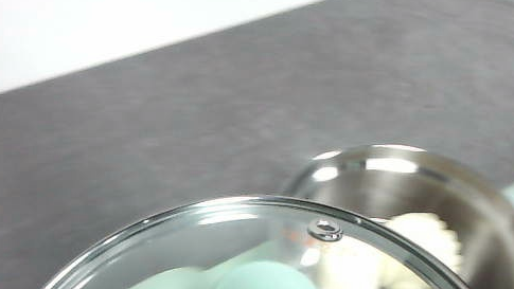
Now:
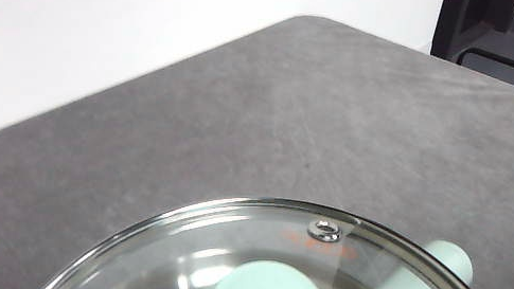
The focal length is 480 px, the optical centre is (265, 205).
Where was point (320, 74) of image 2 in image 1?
[452, 26]
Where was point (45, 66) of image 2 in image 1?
out of view
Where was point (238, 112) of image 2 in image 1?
[373, 52]
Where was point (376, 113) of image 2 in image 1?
[500, 69]
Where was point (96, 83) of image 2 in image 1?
[255, 11]
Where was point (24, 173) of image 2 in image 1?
[201, 79]
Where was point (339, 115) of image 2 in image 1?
[465, 66]
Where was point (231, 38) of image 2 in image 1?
out of view
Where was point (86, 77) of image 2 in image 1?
[249, 6]
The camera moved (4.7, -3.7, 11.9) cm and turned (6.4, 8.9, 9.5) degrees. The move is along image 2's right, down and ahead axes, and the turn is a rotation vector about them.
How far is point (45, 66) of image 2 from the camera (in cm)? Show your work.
In image 1: out of view, so can't triangulate
Estimated depth ≈ 55.9 cm
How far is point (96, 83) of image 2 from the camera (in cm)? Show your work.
In image 1: (255, 11)
Lens distortion: small
Corrected for the turn = (255, 11) rotated by (-6.4, -8.9, -9.5) degrees = (154, 78)
Parallax in x = 154 - 96 = 58 px
Pixels from centre = 154 - 265 = -111 px
Depth = (focal length * move right - pixels from centre * move ahead) / parallax = (480 * 4.7 - (-111) * 11.9) / 58 = (2256 - (-1320.9)) / 58 = 3576.9 / 58 = 61.7 cm
